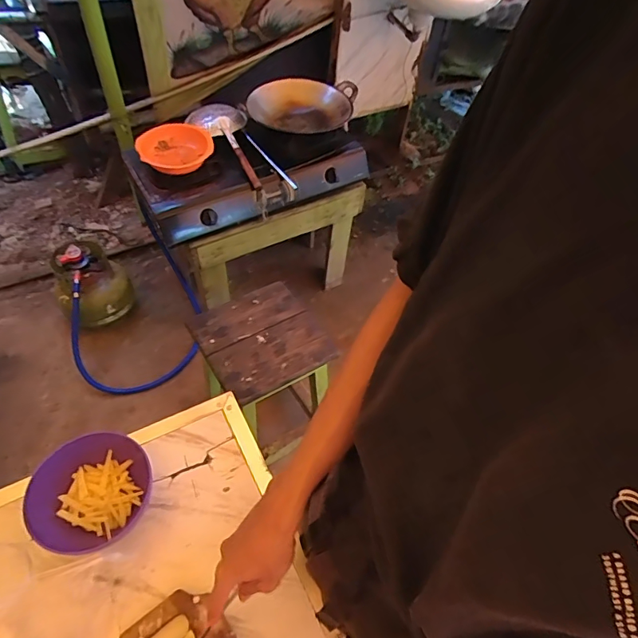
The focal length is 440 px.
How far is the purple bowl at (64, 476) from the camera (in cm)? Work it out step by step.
Opposite edges: (25, 492), (149, 492)
Physical span ~ 16.9 cm
Span in pixels = 149 - 25 = 124 px
Distance = focal length * physical span / span in pixels = 440 * 16.9 / 124 = 60.0 cm
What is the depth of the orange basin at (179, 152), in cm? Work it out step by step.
Opposite edges: (134, 148), (214, 148)
Physical span ~ 23.6 cm
Span in pixels = 214 - 134 = 80 px
Distance = focal length * physical span / span in pixels = 440 * 23.6 / 80 = 129.8 cm
